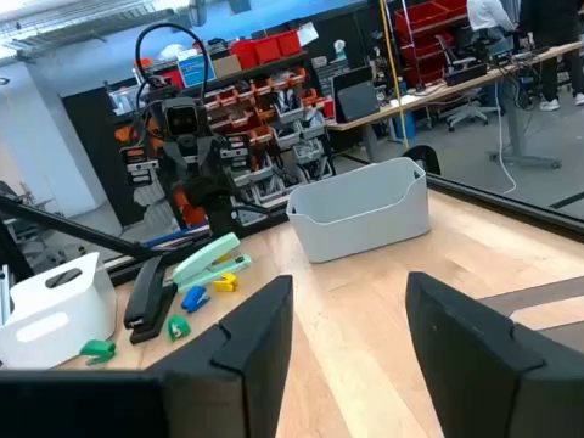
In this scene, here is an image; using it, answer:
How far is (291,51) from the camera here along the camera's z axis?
2.275m

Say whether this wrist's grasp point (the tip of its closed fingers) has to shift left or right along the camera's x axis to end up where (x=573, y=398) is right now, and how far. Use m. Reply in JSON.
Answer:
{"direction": "right", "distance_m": 0.018}

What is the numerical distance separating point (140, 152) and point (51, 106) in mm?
4766

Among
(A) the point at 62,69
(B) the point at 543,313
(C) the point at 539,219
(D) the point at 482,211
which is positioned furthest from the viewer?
(A) the point at 62,69

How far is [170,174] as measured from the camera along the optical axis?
0.565 metres

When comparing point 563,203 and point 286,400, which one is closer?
point 286,400

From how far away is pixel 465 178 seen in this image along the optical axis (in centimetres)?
299.5

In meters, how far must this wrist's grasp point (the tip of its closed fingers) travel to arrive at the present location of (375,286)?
0.355

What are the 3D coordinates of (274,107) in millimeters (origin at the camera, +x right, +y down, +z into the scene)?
(-100, -649, 2314)

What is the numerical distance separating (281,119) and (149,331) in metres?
1.921

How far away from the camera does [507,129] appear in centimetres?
307.3

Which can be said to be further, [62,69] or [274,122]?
[62,69]

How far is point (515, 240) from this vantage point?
440 mm

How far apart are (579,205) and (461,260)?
216.7 cm

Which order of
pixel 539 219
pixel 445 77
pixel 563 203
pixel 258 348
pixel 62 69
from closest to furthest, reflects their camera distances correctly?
pixel 258 348
pixel 539 219
pixel 563 203
pixel 445 77
pixel 62 69

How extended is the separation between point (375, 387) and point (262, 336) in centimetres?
27.6

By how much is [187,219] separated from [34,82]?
2999mm

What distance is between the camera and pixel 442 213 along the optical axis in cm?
57.3

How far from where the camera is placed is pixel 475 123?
4477 mm

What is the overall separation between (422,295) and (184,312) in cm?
50.4

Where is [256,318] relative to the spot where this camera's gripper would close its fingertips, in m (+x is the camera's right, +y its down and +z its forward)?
(-0.023, 0.000, -0.032)

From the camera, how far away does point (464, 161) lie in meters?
3.373

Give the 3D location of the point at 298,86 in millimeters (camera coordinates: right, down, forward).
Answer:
(42, -778, 2329)

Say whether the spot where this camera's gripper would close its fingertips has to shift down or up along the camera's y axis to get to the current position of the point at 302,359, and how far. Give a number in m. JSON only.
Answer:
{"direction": "down", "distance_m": 0.114}

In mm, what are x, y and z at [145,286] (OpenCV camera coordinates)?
(-204, 94, 558)

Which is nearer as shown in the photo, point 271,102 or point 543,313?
point 543,313

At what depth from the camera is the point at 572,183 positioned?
234.0 centimetres
